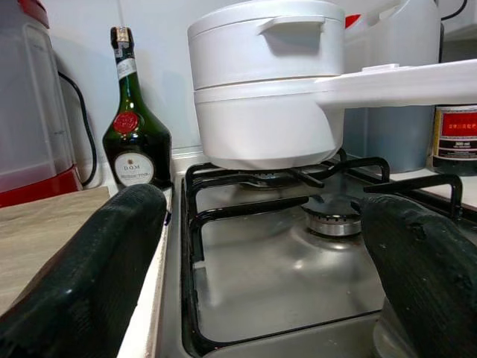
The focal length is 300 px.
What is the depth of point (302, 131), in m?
0.317
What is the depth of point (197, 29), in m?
0.331
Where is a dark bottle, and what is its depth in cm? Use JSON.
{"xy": [136, 139], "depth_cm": 42.8}
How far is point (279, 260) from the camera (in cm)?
21.6
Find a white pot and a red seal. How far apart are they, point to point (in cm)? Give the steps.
White pot: pixel (257, 40), depth ~ 29.7 cm
Red seal: pixel (124, 123), depth ~ 43.0 cm
Gap across the image ~ 18.9 cm
Depth gap = 43.0 - 29.7 = 13.3 cm
Total distance = sqrt(gap across the image**2 + depth gap**2) = sqrt(18.9**2 + 13.3**2) = 23.1 cm
